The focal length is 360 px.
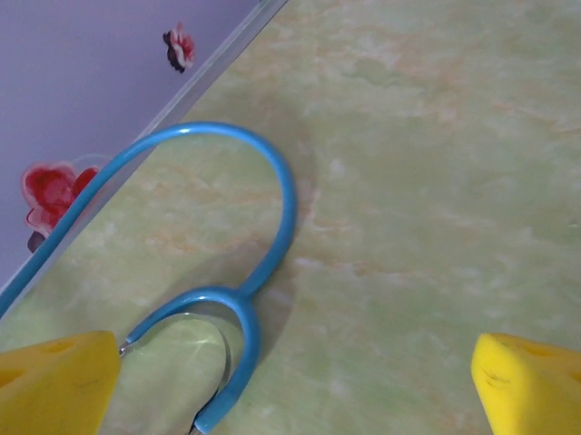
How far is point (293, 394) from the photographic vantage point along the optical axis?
0.170m

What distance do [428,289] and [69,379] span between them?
16.5 cm

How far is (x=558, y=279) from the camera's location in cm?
18.2

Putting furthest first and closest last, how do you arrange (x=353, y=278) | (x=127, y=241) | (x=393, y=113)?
(x=393, y=113)
(x=127, y=241)
(x=353, y=278)

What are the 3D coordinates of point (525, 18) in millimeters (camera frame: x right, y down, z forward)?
(192, -163, 289)

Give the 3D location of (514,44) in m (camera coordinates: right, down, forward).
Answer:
(0.174, -0.134, 0.275)

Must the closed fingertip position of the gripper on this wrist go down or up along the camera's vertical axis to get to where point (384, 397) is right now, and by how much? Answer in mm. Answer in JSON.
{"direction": "down", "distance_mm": 54}

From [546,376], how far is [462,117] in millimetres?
215

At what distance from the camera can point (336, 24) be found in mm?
317

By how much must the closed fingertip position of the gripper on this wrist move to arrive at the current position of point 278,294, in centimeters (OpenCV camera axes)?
(-0.8, 1.3, 10.1)

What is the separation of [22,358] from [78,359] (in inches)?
0.41

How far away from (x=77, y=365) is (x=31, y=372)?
10mm

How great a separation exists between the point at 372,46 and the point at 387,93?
5.9 cm

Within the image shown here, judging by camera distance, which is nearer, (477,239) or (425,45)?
(477,239)

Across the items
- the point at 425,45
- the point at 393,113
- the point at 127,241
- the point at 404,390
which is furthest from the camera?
the point at 425,45

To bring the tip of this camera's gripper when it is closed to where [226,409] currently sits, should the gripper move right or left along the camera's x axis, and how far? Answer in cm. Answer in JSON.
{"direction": "left", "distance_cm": 3.0}

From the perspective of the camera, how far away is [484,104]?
0.248 m

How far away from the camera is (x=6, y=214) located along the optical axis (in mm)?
259

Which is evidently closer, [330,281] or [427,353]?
[427,353]

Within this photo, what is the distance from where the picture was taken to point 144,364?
185mm

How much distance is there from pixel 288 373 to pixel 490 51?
10.93 inches

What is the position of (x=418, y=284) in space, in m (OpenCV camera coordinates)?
(0.069, 0.036, 0.190)

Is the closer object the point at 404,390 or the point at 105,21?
the point at 404,390

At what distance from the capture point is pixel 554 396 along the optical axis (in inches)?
2.59

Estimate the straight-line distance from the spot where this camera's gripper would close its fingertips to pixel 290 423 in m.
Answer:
0.096

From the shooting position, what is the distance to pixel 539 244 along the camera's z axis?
192 millimetres

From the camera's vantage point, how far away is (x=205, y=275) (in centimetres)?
20.7
